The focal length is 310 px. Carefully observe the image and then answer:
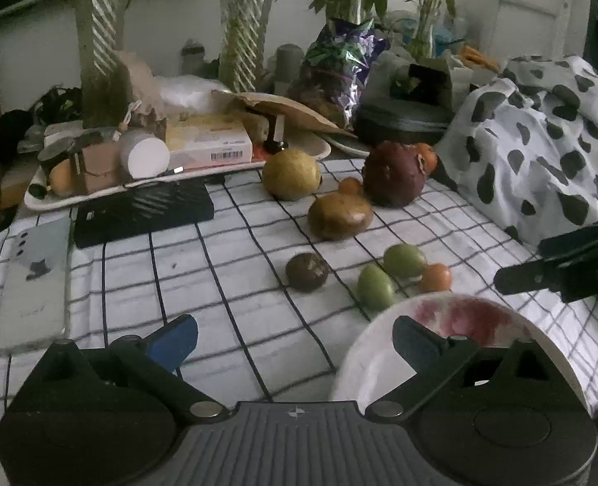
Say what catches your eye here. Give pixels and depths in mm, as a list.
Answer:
- black case (141, 214): 271 mm
- cluttered white tray (50, 202): 261 mm
- phone (34, 278): 187 mm

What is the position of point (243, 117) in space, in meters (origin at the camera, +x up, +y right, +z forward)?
(0.184, -0.080, 0.418)

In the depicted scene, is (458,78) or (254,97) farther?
(458,78)

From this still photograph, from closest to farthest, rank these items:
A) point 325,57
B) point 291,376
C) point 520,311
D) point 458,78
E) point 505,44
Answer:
point 291,376 < point 520,311 < point 325,57 < point 458,78 < point 505,44

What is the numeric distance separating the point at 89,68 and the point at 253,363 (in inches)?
18.03

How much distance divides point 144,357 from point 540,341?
254mm

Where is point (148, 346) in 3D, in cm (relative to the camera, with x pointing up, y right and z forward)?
(-3.5, -5.1, 9.1)

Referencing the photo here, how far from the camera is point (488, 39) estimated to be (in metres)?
0.890

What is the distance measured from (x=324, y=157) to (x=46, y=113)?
2.000ft

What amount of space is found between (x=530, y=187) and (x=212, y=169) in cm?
44.1

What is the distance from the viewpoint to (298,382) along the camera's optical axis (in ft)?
0.568

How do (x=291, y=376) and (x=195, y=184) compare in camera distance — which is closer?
(x=291, y=376)

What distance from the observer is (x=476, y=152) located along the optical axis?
0.390 meters

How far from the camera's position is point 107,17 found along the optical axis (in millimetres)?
284

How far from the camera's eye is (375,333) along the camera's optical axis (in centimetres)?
17.5

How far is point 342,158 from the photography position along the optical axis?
0.427m

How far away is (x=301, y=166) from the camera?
30.4cm

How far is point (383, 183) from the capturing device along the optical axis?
12.54 inches
